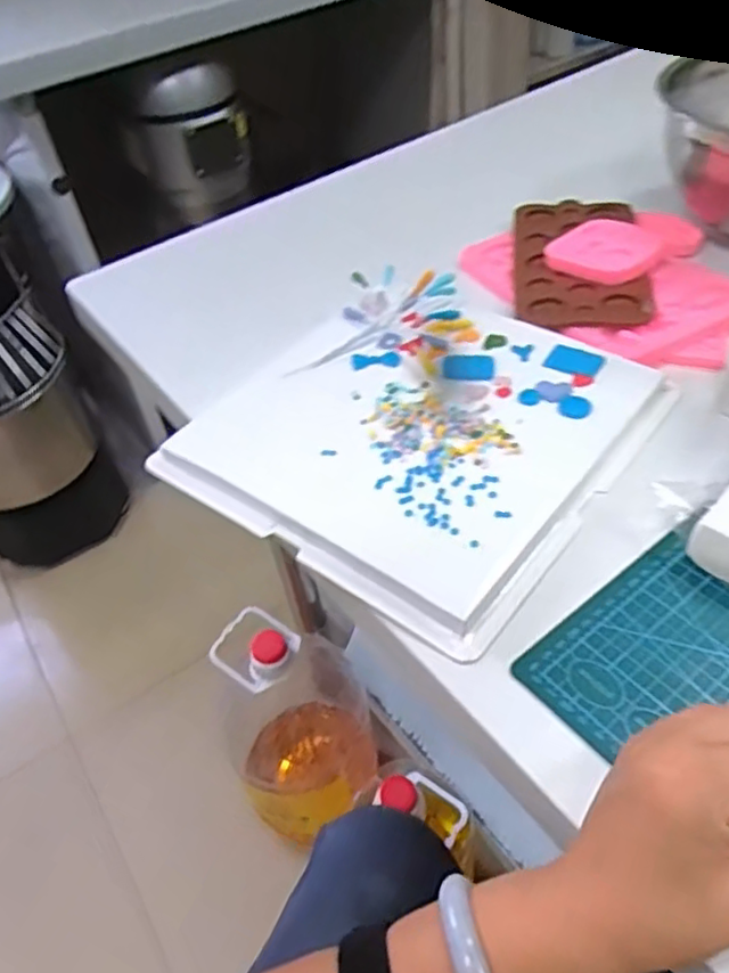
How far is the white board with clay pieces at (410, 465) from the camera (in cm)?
50.8
